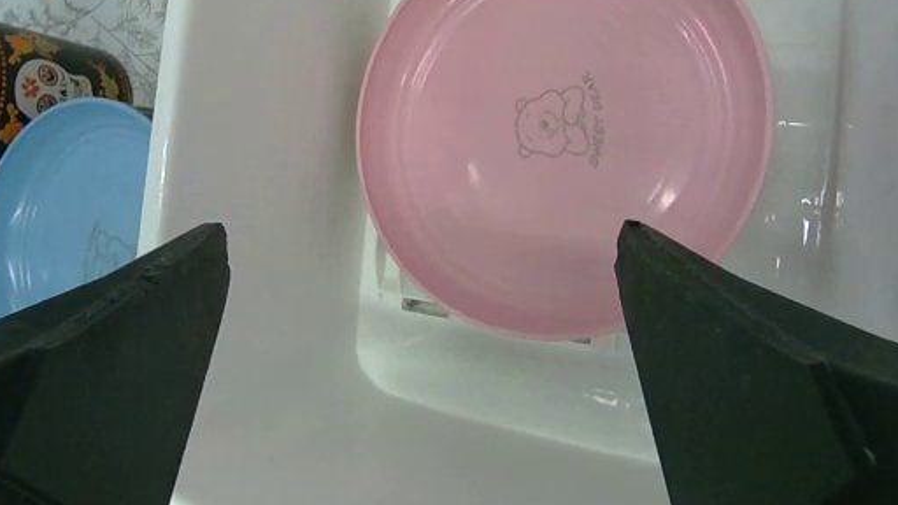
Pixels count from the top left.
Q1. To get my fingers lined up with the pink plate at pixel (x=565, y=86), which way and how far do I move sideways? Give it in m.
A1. Right 0.067 meters

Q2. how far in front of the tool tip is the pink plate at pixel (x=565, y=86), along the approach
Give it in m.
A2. 0.157 meters

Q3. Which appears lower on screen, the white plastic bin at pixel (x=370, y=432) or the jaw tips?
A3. The white plastic bin at pixel (x=370, y=432)

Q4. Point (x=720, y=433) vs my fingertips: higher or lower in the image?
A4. Lower

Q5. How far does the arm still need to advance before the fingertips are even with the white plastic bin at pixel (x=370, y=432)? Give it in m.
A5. 0.030 meters

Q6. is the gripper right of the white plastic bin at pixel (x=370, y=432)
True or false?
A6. True

